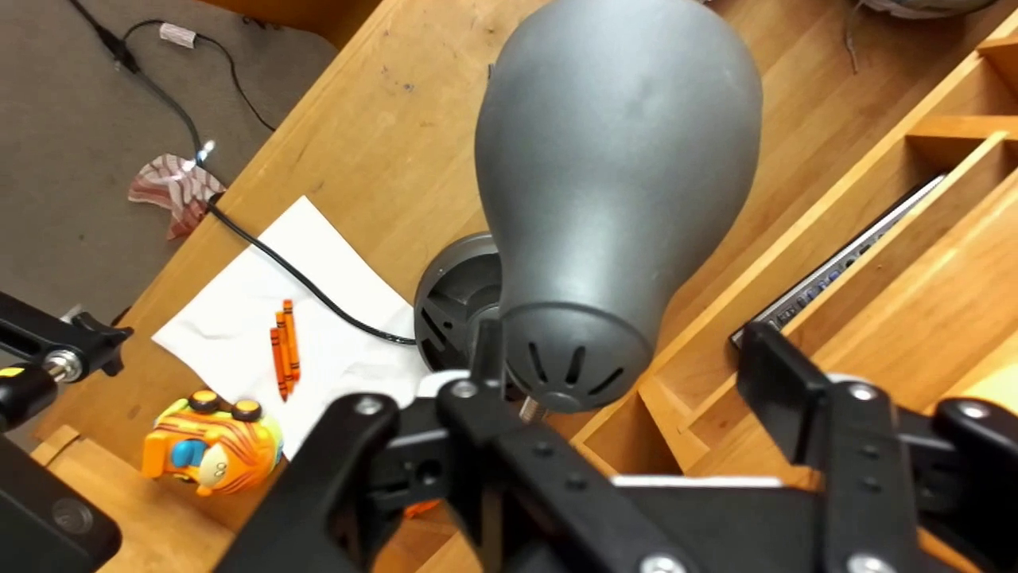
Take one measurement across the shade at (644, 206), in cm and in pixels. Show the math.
Real span ≈ 10.1 cm
Edges: (483, 206), (742, 206)
Span in pixels = 742 − 483 = 259 px
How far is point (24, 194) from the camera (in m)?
1.232
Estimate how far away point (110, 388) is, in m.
0.604
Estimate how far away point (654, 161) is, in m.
0.198
